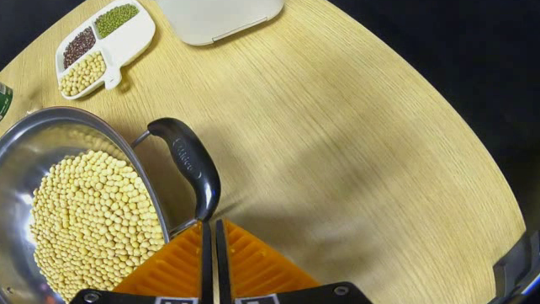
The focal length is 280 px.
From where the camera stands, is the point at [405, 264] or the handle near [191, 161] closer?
The handle near [191, 161]

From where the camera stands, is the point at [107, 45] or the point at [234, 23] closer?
The point at [234, 23]

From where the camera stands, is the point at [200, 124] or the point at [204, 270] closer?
The point at [204, 270]

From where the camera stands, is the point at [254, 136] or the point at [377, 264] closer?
The point at [377, 264]

